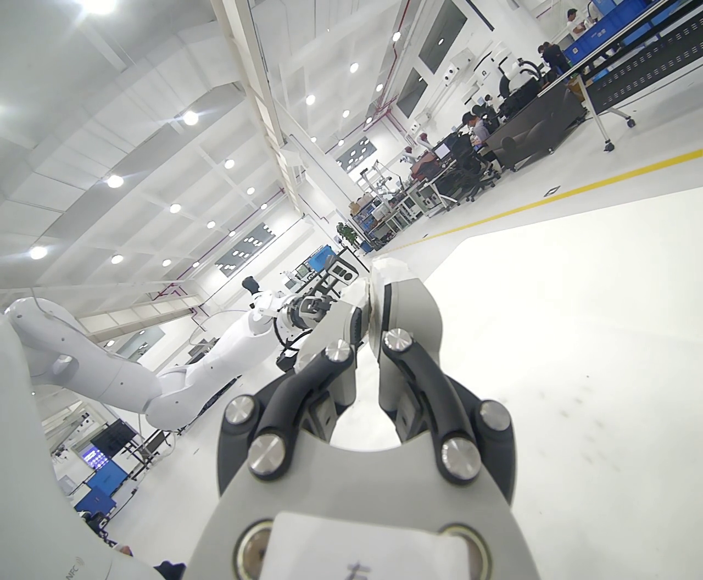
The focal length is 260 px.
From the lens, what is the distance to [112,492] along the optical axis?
13.174 ft

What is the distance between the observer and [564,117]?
314.5 cm

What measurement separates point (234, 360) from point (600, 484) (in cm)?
59.2

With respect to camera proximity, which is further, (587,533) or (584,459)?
(584,459)

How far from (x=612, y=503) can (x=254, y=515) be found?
0.23 m

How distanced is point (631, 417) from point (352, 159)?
23.462ft

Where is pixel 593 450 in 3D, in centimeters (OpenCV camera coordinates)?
(18.1, 13.3, 18.3)

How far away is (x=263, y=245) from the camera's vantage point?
22.642ft

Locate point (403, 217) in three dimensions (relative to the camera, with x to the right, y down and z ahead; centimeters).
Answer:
(117.9, -137.7, 617.8)

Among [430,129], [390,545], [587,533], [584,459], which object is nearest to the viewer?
[390,545]

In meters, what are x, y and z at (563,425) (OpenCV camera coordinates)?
(0.179, 0.129, 0.213)

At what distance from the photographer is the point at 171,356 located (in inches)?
244.61

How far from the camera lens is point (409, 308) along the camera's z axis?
0.11 m

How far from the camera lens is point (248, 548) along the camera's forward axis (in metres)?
0.05

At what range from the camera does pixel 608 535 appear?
137 mm

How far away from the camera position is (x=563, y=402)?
0.23 m

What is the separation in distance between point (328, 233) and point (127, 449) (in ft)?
20.70

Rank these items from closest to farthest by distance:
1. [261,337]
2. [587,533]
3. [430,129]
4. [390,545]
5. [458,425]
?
[390,545] → [458,425] → [587,533] → [261,337] → [430,129]

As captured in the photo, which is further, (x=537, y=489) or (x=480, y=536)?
(x=537, y=489)

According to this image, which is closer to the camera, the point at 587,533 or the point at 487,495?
the point at 487,495

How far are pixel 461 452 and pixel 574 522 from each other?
0.658 feet

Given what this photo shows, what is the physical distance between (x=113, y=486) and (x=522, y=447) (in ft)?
22.56

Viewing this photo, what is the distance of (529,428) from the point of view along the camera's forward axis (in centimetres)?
23.4
